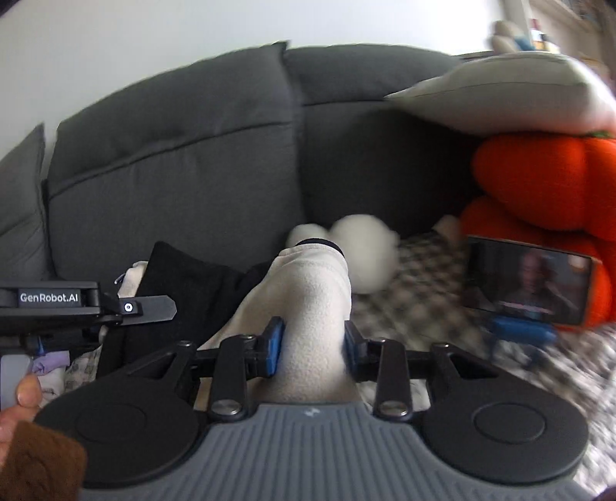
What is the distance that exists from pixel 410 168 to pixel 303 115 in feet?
0.721

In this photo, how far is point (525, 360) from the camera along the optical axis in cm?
22.6

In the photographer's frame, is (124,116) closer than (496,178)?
No

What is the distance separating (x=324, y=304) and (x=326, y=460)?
0.090m

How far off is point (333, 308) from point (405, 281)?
261mm

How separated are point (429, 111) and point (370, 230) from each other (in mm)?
251

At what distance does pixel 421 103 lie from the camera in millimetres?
404

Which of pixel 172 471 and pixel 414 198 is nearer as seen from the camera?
pixel 172 471

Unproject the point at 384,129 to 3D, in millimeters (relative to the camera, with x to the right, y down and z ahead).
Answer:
(138, -232, 479)

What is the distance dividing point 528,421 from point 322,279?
11.9 centimetres

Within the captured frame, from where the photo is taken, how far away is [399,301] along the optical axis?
1.142ft

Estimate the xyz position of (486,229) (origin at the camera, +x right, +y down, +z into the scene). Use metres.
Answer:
(0.254, -0.038, 0.354)

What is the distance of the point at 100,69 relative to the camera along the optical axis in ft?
1.582

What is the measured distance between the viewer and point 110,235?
16.30 inches

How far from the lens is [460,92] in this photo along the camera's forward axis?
31.4cm

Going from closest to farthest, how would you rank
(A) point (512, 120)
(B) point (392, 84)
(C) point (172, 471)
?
(C) point (172, 471) < (A) point (512, 120) < (B) point (392, 84)

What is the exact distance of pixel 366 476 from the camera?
0.038 metres

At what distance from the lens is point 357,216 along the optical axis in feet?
1.246

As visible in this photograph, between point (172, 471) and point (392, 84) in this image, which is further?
point (392, 84)

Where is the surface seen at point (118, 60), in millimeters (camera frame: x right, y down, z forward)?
(-501, -511, 489)

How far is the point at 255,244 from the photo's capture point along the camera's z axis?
18.14 inches

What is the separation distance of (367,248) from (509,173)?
0.215 metres

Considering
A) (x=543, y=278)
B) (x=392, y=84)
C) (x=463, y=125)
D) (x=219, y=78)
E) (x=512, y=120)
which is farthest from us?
(x=392, y=84)
